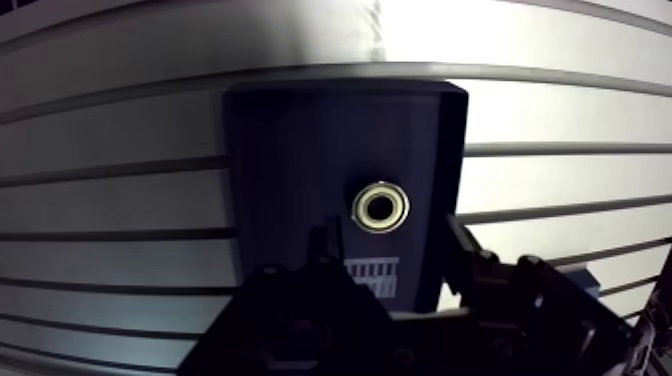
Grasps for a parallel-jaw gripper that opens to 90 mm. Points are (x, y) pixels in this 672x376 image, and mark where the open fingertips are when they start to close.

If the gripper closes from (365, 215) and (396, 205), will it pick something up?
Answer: No

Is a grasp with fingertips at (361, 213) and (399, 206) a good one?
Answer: No

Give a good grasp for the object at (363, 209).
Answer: [[333, 217], [422, 185]]

